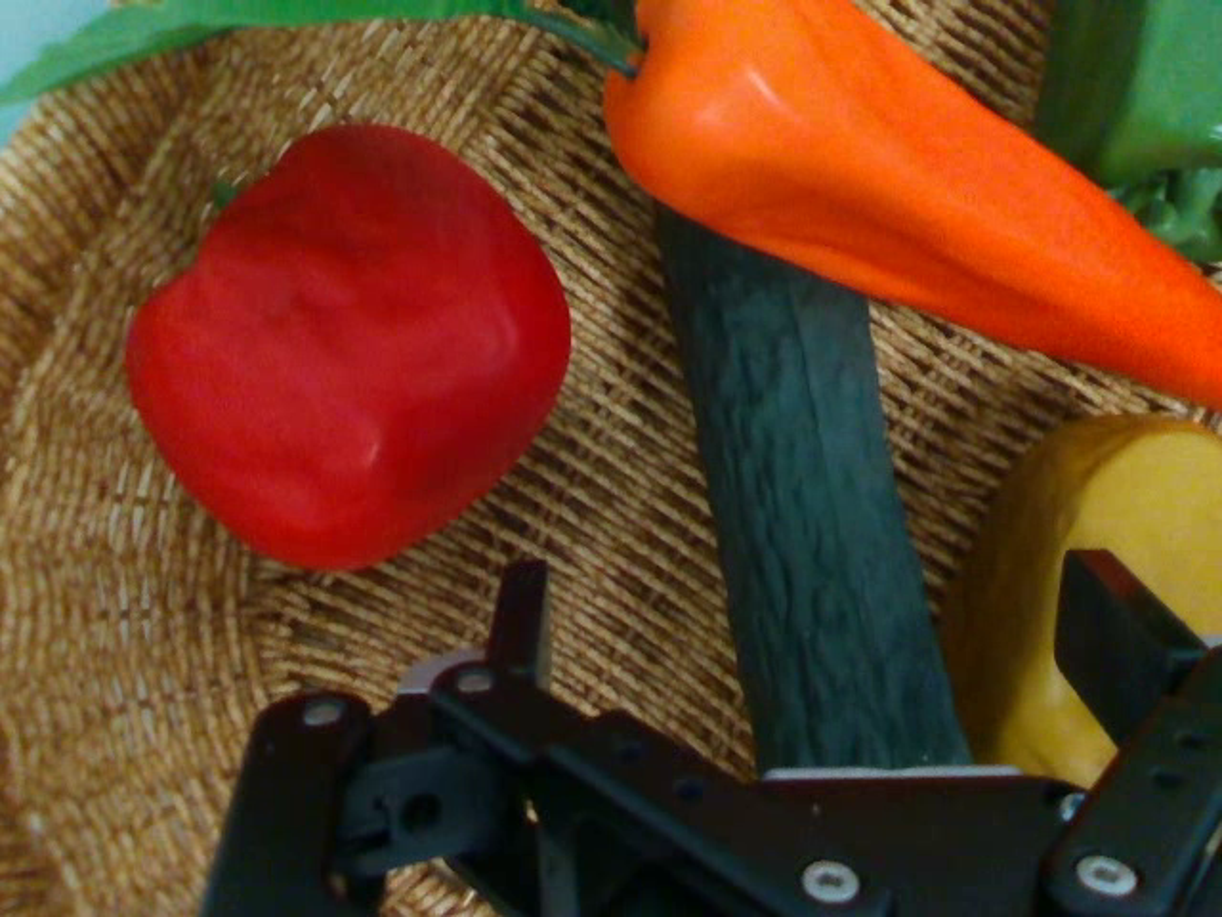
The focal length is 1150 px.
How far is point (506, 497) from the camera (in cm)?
25.8
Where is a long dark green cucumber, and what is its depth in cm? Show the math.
Location: (802, 554)
Endpoints: (711, 505), (893, 469)
Size in the image = √((893 − 711)² + (505 − 469)²) = 186 px
Real size ≈ 3.4 cm
Depth = focal length × real size ÷ size in the image = 1150 × 3.4 ÷ 186 = 21.0 cm
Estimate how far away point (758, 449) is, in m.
0.212
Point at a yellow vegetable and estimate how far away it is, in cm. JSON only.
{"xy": [1012, 593], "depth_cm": 22.1}
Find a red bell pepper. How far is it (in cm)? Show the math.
Location: (344, 342)
Endpoints: (207, 507), (501, 196)
Size in the image = √((501 − 207)² + (507 − 196)²) = 428 px
Real size ≈ 7.6 cm
Depth = focal length × real size ÷ size in the image = 1150 × 7.6 ÷ 428 = 20.4 cm
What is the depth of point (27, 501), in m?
0.210
